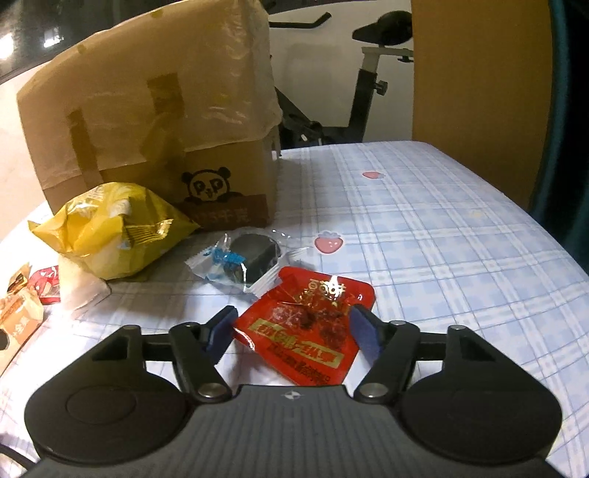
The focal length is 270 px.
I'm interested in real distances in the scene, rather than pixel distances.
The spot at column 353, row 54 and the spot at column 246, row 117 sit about 113.8 centimetres from each other.
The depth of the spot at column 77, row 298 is 18.2 centimetres.
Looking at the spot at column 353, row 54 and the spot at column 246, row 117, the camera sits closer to the spot at column 246, row 117.
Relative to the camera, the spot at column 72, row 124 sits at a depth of 19.4 centimetres.
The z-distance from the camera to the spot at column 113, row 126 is 20.2 centimetres.
